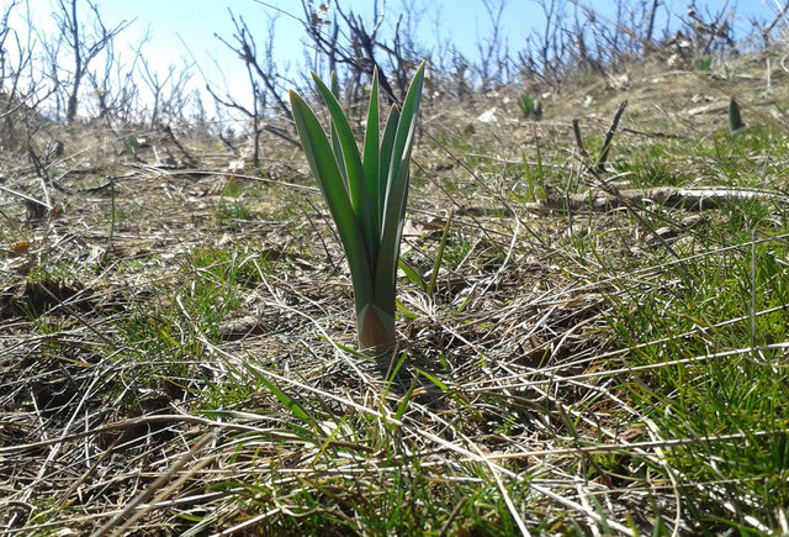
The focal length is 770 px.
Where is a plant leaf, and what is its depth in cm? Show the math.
Location: (396, 198)
Edges: (381, 306), (423, 62)
Size in pixels = sqrt((423 - 381)^2 + (306 - 62)^2) = 248 px
Real size ≈ 13.3 cm
Distance = focal length * real size / size in pixels = 770 * 13.3 / 248 = 41.3 cm
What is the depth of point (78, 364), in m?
0.471
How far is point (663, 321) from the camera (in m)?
0.387
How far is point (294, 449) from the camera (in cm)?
36.7
